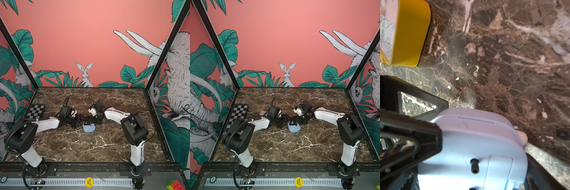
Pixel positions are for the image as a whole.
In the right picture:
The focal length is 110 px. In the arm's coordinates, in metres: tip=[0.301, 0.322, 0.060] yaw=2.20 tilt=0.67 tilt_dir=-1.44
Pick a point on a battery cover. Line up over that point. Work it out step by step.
Battery cover: at (499, 171)
Where the gripper would land: (469, 158)
Error right in the image ~ 0.028 m
Error up in the image ~ 0.002 m
Image right, in the arm's axes = (cos(yaw), sin(yaw)) = (cos(2.20), sin(2.20)) = (-0.589, 0.808)
Image up, in the arm's axes = (-sin(yaw), cos(yaw)) = (-0.808, -0.589)
Move = error right * image right + error up * image up = 0.028 * (-0.589, 0.808) + 0.002 * (-0.808, -0.589) = (-0.018, 0.021) m
Target = tip + move = (0.301, 0.322) + (-0.018, 0.021) = (0.283, 0.343) m
Length of the move = sqrt((-0.018)**2 + 0.021**2) = 0.028 m
Already lined up (within 0.02 m)? 0.028 >= 0.02, so no
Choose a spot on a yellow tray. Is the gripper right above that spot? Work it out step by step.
Yellow tray: at (409, 35)
Where the gripper would land: (469, 158)
Error right in the image ~ -0.111 m
Error up in the image ~ 0.120 m
Image right, in the arm's axes = (cos(yaw), sin(yaw)) = (cos(2.20), sin(2.20)) = (-0.589, 0.808)
Image up, in the arm's axes = (-sin(yaw), cos(yaw)) = (-0.808, -0.589)
Move = error right * image right + error up * image up = -0.111 * (-0.589, 0.808) + 0.120 * (-0.808, -0.589) = (-0.032, -0.160) m
Target = tip + move = (0.301, 0.322) + (-0.032, -0.160) = (0.269, 0.162) m
Length of the move = sqrt((-0.032)**2 + (-0.160)**2) = 0.163 m
Lined up (within 0.02 m)? 0.163 >= 0.02, so no
